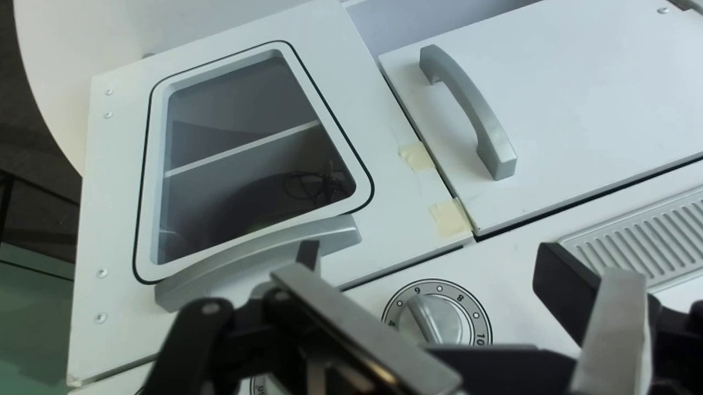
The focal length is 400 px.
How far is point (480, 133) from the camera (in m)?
0.250
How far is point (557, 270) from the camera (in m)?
0.147
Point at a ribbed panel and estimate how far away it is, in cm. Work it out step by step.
Position in the image: (659, 235)
Opposite edges: (630, 213), (657, 284)
Size in pixels = √((657 − 630)² + (284 − 213)²) = 76 px
Physical size ≈ 4.1 cm
Depth = focal length × physical size ÷ size in pixels = 400 × 4.1 ÷ 76 = 21.6 cm
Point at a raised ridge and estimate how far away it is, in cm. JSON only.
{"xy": [425, 319], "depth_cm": 20.8}
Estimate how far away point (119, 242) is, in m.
0.274
